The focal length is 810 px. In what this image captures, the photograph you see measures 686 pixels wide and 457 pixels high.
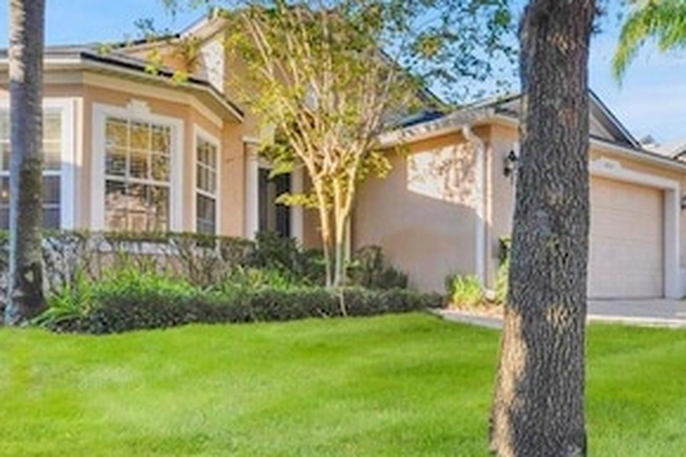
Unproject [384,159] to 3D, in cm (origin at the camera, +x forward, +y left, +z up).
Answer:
(1485, -78, 128)

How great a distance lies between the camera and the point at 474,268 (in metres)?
14.5

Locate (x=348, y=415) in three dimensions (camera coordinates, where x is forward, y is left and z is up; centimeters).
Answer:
(609, -5, -140)

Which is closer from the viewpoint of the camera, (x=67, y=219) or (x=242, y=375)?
(x=242, y=375)

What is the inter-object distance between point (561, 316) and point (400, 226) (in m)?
11.2

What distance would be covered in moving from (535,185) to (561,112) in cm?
46

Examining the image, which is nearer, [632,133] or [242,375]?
[242,375]

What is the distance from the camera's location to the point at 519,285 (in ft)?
15.8

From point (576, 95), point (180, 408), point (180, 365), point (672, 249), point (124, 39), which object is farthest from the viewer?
point (672, 249)

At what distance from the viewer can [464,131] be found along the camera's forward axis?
1426 cm

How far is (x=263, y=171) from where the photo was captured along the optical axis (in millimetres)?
16989

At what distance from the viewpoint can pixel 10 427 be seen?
6.07m

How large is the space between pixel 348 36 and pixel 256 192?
5.15 metres

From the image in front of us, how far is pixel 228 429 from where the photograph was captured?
5.84 meters

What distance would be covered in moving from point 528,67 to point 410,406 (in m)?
2.85

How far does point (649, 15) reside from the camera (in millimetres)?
18488

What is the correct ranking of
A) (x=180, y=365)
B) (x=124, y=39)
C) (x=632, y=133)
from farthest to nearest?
(x=632, y=133)
(x=124, y=39)
(x=180, y=365)

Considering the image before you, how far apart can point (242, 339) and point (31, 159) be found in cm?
350

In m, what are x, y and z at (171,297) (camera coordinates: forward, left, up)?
(10.43, 2.19, -0.87)

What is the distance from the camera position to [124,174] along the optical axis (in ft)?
42.3

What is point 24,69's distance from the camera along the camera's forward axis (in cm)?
993

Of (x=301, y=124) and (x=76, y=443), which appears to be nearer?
(x=76, y=443)

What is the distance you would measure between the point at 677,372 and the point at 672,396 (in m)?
1.07
